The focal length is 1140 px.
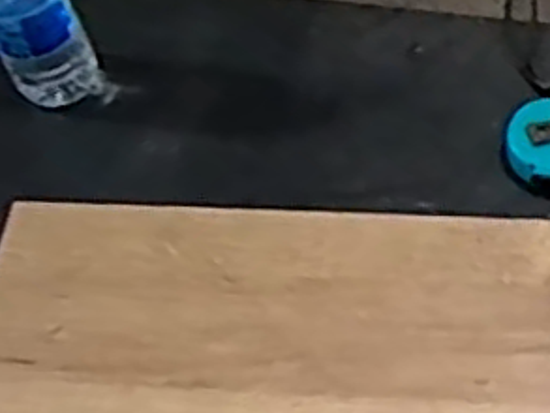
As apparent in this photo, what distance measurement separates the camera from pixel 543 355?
2.142 ft

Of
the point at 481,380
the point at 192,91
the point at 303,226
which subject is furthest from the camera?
the point at 192,91

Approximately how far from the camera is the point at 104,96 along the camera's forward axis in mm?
921

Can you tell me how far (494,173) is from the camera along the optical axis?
818 millimetres

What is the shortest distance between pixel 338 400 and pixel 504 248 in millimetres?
138

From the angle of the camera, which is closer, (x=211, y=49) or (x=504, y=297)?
(x=504, y=297)

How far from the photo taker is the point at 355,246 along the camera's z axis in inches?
28.16

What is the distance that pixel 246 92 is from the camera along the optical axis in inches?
35.13

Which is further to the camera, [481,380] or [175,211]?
[175,211]

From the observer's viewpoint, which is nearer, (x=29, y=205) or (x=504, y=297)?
(x=504, y=297)

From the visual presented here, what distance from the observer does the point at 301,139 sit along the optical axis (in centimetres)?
85.8

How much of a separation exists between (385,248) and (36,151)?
0.32 m

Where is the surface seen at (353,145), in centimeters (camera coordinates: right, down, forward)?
(5.9, -4.5, 84.7)

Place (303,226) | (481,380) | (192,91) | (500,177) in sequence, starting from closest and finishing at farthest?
1. (481,380)
2. (303,226)
3. (500,177)
4. (192,91)

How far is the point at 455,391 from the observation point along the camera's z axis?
644 mm

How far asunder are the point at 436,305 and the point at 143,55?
391mm

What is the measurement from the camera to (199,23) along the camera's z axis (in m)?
0.95

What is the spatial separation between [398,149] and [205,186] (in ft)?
0.48

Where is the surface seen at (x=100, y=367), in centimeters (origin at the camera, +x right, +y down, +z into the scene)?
(-10.1, 9.4, 69.0)

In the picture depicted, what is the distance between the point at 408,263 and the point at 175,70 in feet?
1.04

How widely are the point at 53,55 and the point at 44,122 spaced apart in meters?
0.07

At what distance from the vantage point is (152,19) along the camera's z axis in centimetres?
97.8

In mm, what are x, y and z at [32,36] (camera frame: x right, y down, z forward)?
(-176, -125, 851)
